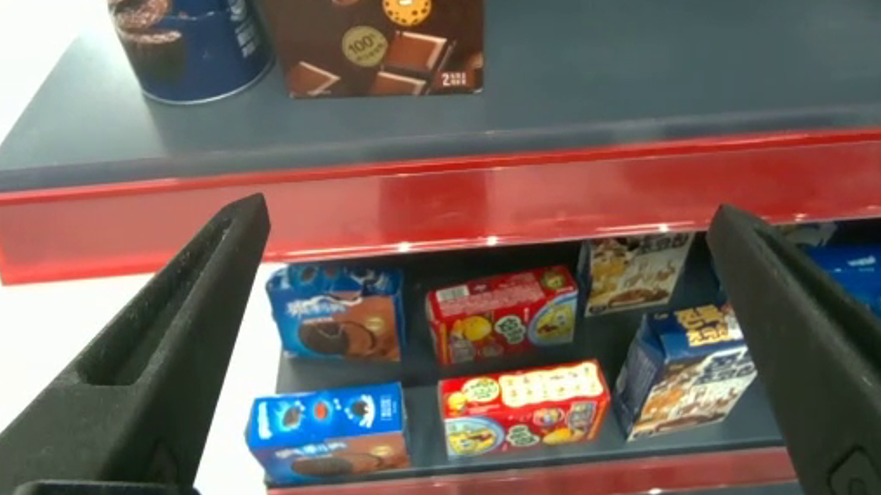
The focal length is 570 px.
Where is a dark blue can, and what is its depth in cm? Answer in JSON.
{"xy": [174, 4], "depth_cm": 23.1}
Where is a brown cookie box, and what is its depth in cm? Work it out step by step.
Location: (365, 11)
Endpoints: (264, 15), (483, 15)
Size in the image = 483 − 264 = 219 px
Real size ≈ 8.9 cm
Distance = focal length × real size ÷ size in the image = 570 × 8.9 ÷ 219 = 23.2 cm
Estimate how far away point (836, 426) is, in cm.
8.5
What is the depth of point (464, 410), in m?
0.479
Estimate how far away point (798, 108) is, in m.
0.239
